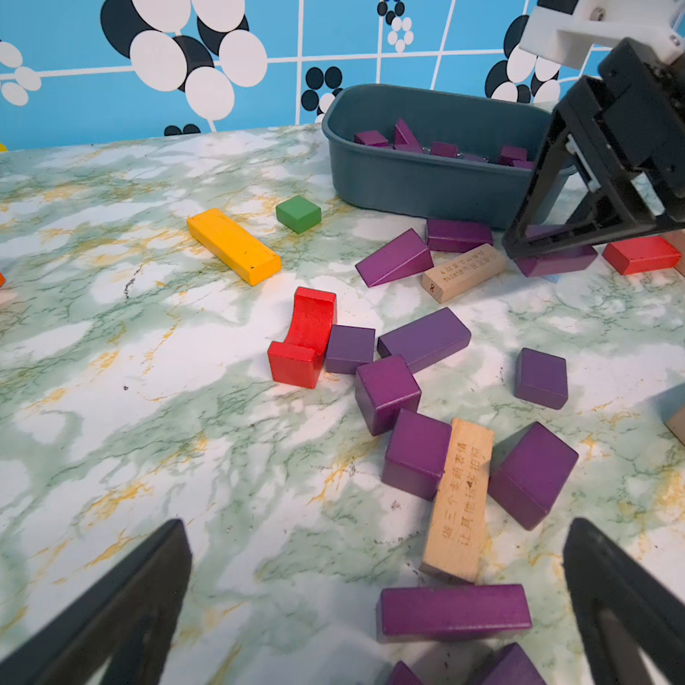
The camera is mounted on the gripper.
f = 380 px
(1) Measured from the camera, is the purple brick at (527, 481) farther or closer than the teal-grey plastic storage bin at (382, 179)?
Solution: Closer
(2) Moving the purple brick at (527, 481) toward the teal-grey plastic storage bin at (382, 179): is that a move to the left or to the right in this view?
Solution: Left
(3) Up or down: where is the purple bar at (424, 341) in the image relative to the purple brick at (527, 481)?
Solution: Up
(4) In the picture, do the jaws of the gripper sit to the left or to the right of the purple bar?
Solution: Left
(5) In the camera image, is the purple brick at (527, 481) up or down from the teal-grey plastic storage bin at (382, 179)?
Solution: Down
(6) Assess: does a 7 cm forward motion of the gripper leave the fingertips short of the purple bar? True or false?
Solution: True
